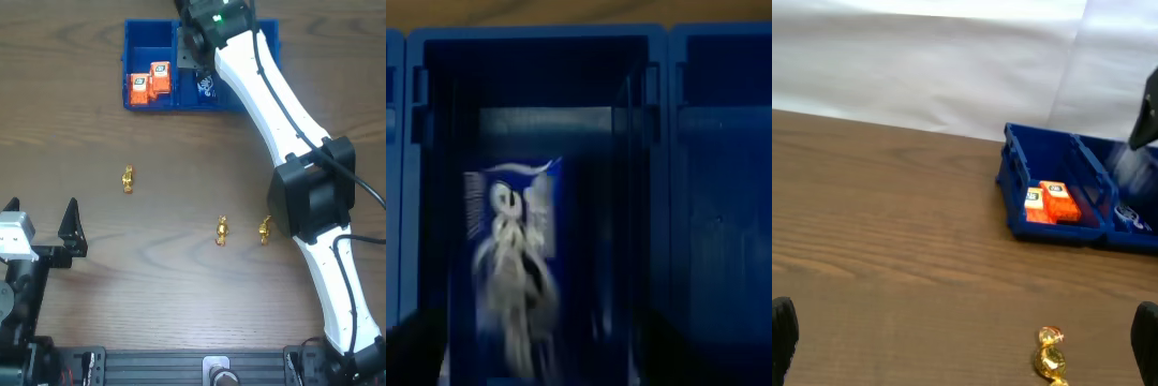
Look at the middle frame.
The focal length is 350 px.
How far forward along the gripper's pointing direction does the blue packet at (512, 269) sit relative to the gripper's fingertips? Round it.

5 cm

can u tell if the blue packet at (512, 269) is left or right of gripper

left

